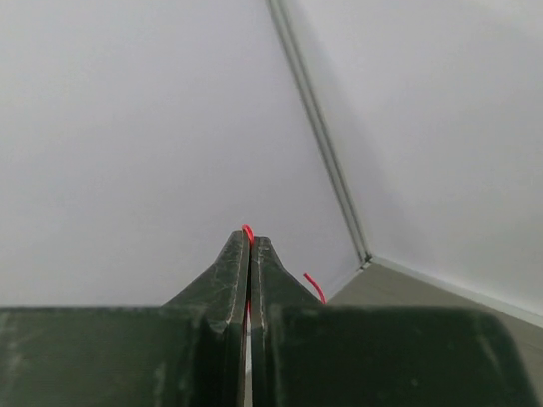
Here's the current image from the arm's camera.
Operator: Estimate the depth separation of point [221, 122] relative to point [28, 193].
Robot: 6.7 in
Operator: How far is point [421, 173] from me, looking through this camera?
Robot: 31.8 in
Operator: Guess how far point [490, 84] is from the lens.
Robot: 23.7 in
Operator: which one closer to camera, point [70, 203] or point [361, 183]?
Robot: point [70, 203]
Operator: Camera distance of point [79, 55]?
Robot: 26.2 in
